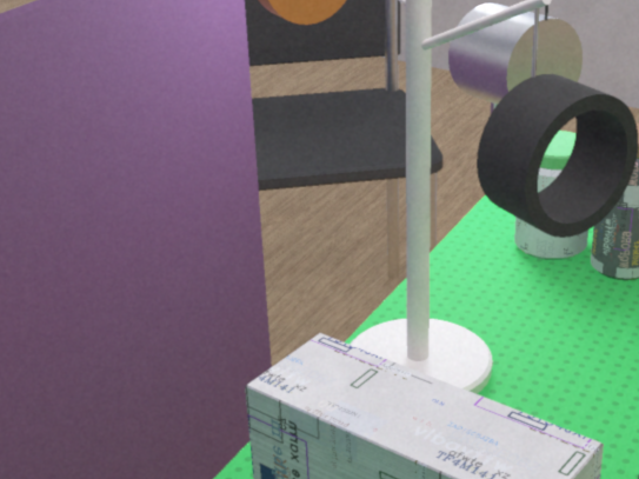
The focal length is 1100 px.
In this picture, how far from the camera is the mug at [510, 53] in millimeters? Use a full sentence.
The mug at [510, 53] sits 858 millimeters from the camera.
Depth check: is the point at [359, 163] in front of the point at [451, 356] from the camera's point of view?
No.
How far back from the lens is the point at [205, 218] in millimeters? Use a full sentence.
The picture puts the point at [205, 218] at a depth of 1345 millimeters.
